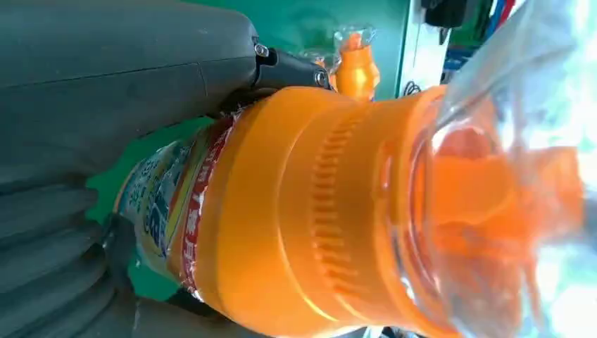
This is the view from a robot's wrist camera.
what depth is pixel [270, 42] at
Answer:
The range from the camera to pixel [270, 42] is 13.4 in.
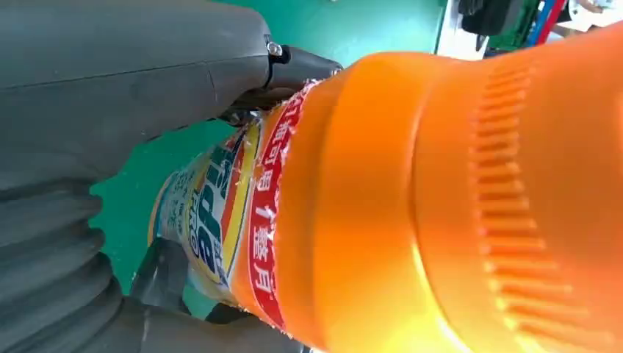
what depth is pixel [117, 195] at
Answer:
The range from the camera to pixel [117, 195] is 9.2 in.
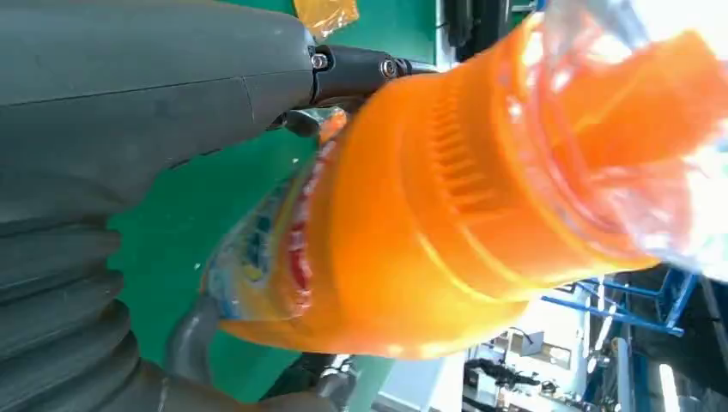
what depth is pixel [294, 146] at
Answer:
The range from the camera to pixel [294, 146] is 15.9 in.
